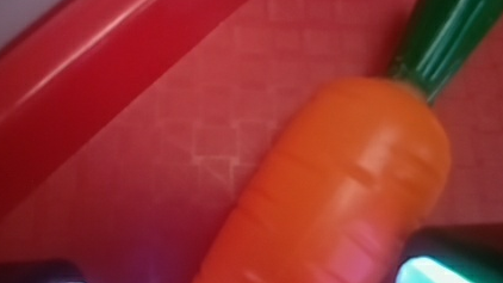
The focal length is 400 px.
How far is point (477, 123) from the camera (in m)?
0.095
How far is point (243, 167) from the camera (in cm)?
8.6
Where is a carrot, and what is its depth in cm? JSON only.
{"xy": [353, 174], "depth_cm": 6.5}
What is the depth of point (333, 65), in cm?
9.3
